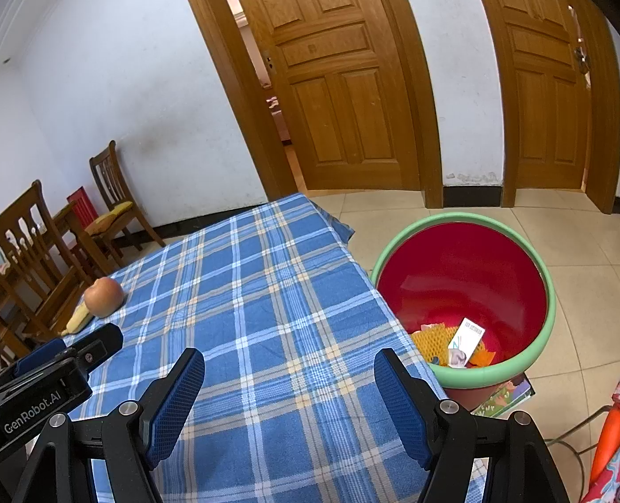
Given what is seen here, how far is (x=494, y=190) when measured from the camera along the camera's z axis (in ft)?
3.897

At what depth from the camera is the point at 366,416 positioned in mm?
177

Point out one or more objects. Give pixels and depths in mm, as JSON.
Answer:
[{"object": "white card", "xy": [468, 336], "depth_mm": 421}, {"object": "book", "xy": [506, 394], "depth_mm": 353}]

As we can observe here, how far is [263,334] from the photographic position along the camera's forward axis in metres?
0.270

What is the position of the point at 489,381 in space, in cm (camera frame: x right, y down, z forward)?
(16.4, 11.0, 18.6)

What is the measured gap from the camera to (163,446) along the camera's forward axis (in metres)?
0.058

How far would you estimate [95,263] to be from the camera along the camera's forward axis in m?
1.194

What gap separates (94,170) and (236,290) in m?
2.093

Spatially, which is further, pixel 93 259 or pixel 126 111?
pixel 126 111

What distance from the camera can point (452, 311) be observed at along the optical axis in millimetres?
459

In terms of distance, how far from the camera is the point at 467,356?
0.404 metres

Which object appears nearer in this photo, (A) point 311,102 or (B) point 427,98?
(B) point 427,98

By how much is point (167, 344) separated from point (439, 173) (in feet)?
4.441

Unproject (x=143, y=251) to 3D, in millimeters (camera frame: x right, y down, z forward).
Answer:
(-1363, -29, 1951)

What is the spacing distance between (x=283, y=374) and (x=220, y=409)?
68 mm

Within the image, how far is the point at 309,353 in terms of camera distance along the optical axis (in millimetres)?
240

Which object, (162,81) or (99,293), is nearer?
(99,293)

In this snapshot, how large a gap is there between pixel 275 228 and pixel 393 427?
1.146 feet
